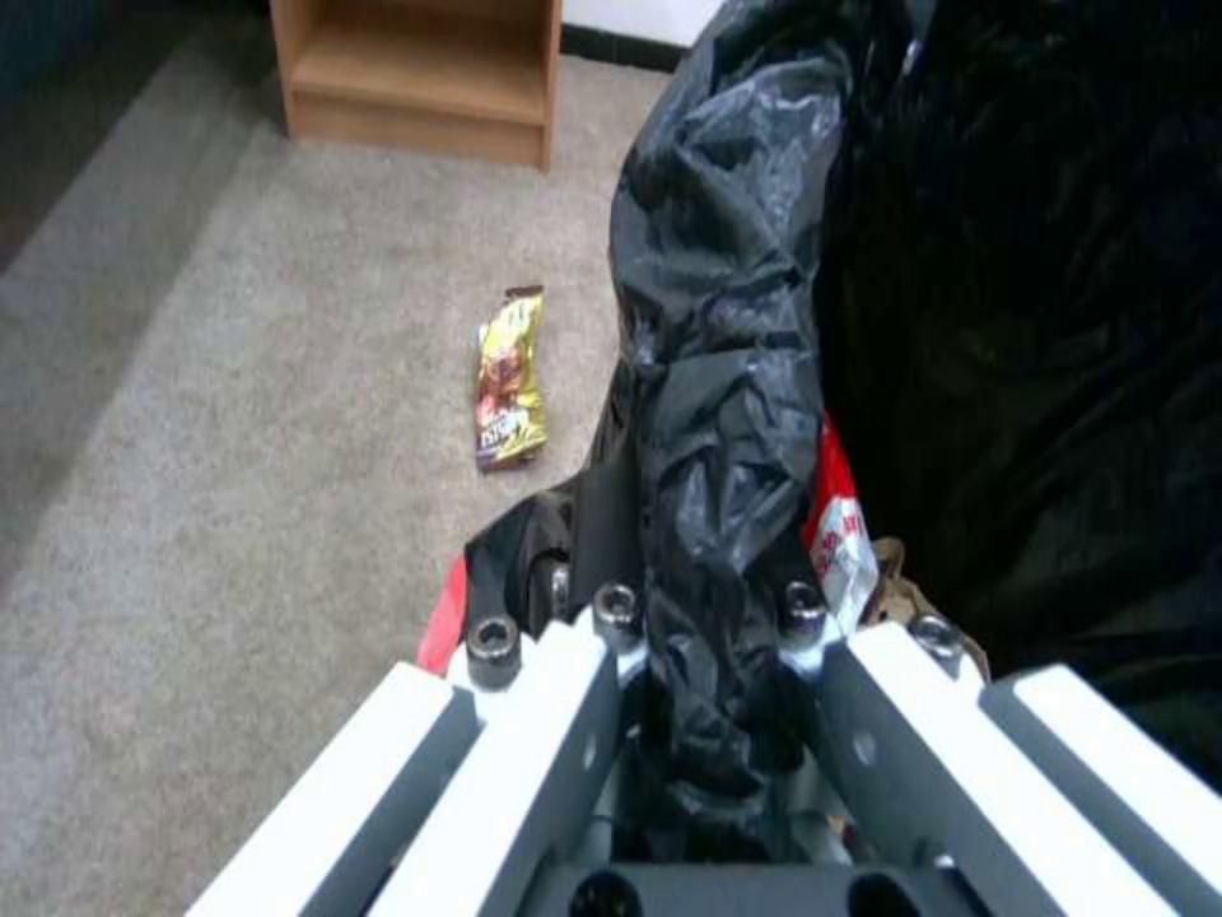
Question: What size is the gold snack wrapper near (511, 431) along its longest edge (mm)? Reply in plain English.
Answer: The longest measurement of the gold snack wrapper near (511, 431) is around 189 millimetres.

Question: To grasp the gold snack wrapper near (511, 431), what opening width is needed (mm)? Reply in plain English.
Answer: The physical width of the gold snack wrapper near (511, 431) comes out to 64 millimetres.

